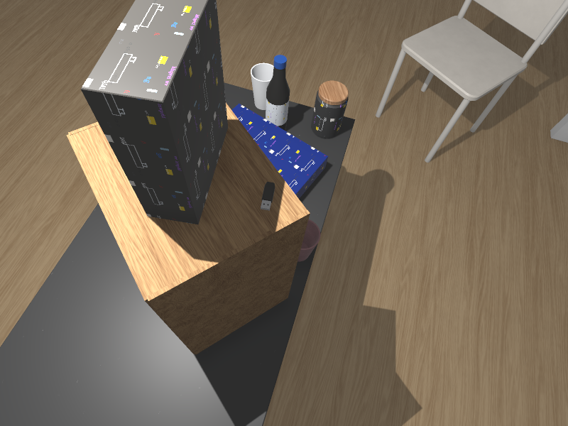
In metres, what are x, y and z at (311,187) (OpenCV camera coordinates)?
(0.072, -0.068, 0.968)

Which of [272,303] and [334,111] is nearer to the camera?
[272,303]

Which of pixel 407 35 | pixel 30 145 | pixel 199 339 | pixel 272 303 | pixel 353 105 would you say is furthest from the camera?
pixel 407 35

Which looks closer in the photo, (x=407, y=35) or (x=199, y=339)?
(x=199, y=339)

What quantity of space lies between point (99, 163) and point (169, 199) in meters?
0.155

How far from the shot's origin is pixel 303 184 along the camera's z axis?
2.981 feet

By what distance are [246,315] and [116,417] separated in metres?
0.300

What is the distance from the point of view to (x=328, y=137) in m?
1.045

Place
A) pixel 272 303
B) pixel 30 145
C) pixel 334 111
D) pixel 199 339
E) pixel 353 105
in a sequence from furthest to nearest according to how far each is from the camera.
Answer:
pixel 353 105
pixel 30 145
pixel 334 111
pixel 272 303
pixel 199 339

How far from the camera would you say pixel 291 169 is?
0.928m

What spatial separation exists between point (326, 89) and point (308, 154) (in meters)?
0.172

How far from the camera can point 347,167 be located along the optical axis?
6.212ft

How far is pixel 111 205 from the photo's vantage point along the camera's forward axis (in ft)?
1.549

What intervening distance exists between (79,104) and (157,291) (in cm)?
195.1

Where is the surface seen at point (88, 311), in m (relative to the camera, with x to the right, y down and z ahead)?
(-0.410, 0.206, 0.775)

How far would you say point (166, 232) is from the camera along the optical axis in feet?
1.506

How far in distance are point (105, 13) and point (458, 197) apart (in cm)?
241.3

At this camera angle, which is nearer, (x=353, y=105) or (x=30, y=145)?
(x=30, y=145)

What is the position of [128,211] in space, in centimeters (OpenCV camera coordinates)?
(-19.7, -0.1, 46.9)

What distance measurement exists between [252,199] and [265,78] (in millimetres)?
678

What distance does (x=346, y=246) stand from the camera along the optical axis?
65.94 inches

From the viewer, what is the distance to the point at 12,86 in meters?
2.014

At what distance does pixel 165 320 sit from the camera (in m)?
0.502
